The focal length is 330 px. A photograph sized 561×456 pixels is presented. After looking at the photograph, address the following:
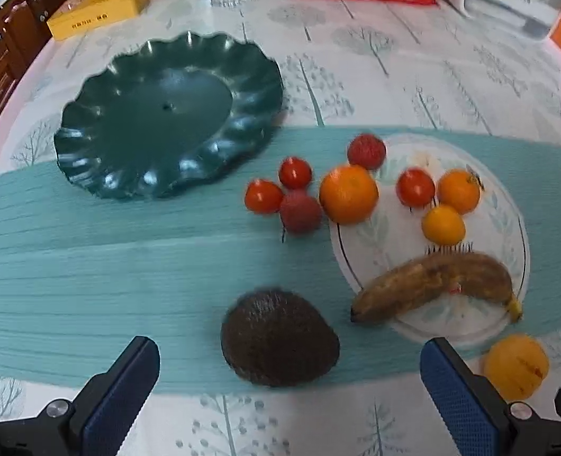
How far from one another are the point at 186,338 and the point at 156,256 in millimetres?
69

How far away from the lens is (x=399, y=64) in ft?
1.189

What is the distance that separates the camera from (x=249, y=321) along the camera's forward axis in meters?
0.172

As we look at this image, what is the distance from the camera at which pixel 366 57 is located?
1.195ft

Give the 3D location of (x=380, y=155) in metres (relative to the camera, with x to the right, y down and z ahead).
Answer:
(0.085, -0.062, 0.265)

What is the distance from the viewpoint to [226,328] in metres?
0.177

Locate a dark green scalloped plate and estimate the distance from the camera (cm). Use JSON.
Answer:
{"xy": [166, 116], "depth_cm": 30.3}

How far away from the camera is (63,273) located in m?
0.235

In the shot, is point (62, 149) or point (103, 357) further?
point (62, 149)

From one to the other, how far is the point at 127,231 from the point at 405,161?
25.7 centimetres

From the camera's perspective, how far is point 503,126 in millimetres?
324

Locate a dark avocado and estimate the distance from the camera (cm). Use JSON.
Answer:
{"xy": [279, 337], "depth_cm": 16.9}

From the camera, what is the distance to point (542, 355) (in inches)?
6.28

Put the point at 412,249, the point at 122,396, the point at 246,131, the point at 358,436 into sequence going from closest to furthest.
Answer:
the point at 122,396 < the point at 358,436 < the point at 412,249 < the point at 246,131

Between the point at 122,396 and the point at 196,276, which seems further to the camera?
the point at 196,276

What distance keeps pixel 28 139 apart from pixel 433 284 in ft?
1.519

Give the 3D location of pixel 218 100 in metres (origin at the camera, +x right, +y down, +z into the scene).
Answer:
(-0.064, -0.131, 0.312)

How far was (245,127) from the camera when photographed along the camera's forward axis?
0.281m

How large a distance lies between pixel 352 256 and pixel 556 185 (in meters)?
0.294
